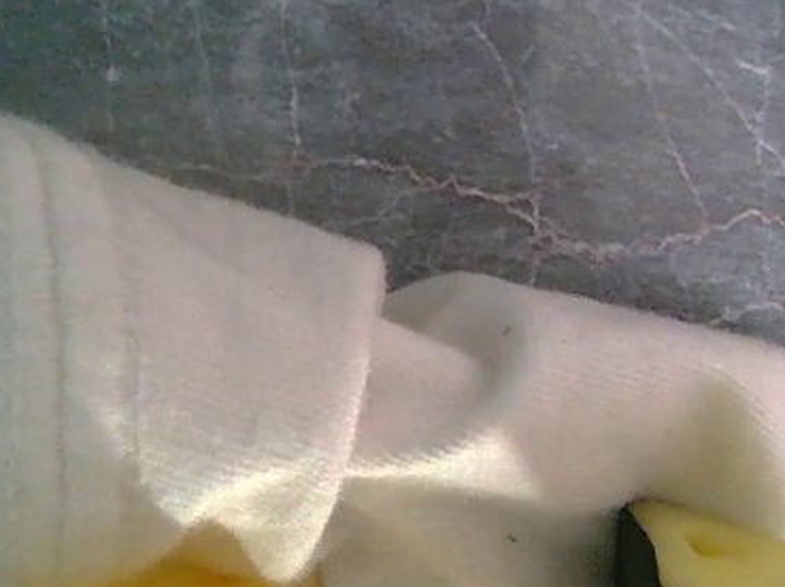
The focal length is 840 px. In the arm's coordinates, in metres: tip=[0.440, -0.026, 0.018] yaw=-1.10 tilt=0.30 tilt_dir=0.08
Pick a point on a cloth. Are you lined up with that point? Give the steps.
Cloth: at (69, 369)
Where the gripper would land: (464, 547)
Offset right in the picture ≈ -0.034 m
Offset up in the picture ≈ 0.028 m
Picture right, in the arm's axes = (cos(yaw), sin(yaw)) = (cos(-1.10), sin(-1.10)) = (0.454, -0.891)
Picture up, in the arm's axes = (-sin(yaw), cos(yaw)) = (0.891, 0.454)
Move = offset right × picture right + offset up × picture up = -0.034 × (0.454, -0.891) + 0.028 × (0.891, 0.454) = (0.010, 0.043) m
Goal = tip + move = (0.440, -0.026) + (0.010, 0.043) = (0.450, 0.017) m
Distance to move = √(0.010² + 0.043²) = 0.044 m
Lined up (within 0.02 m)? 0.044 ≥ 0.02, so no
